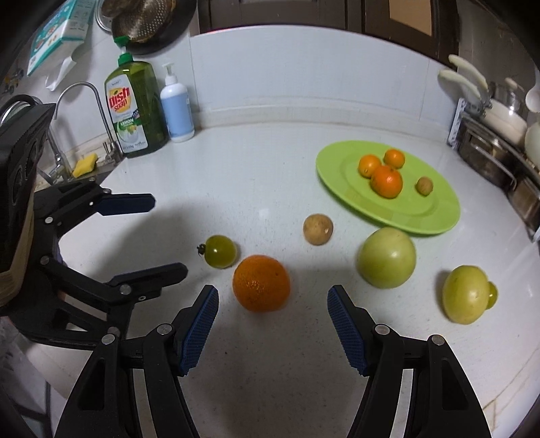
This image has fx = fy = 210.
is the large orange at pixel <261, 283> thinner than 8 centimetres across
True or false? True.
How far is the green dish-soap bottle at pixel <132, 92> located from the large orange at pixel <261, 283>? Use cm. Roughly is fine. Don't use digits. Forty-three centimetres.
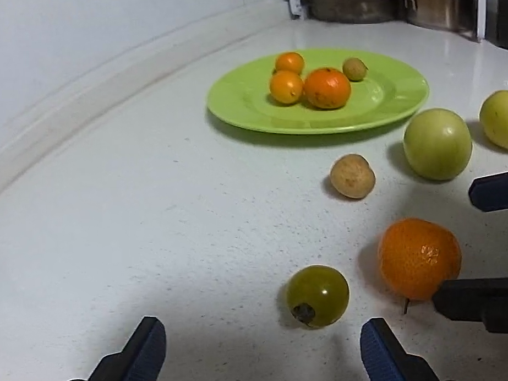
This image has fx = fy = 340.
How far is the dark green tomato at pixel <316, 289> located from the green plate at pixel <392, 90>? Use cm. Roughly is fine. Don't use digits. Twenty-five centimetres.
